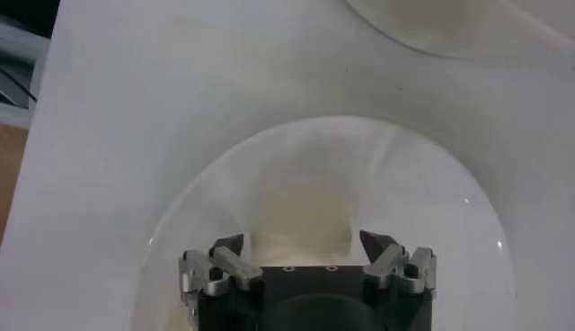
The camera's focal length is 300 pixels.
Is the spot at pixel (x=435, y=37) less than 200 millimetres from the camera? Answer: No.
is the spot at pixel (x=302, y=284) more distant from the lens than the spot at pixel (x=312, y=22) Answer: No.
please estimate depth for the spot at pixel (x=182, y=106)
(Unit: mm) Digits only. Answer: 226
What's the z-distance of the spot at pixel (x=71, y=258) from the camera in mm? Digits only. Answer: 218
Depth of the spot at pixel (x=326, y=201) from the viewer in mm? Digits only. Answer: 241
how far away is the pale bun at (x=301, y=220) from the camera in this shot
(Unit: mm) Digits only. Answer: 240
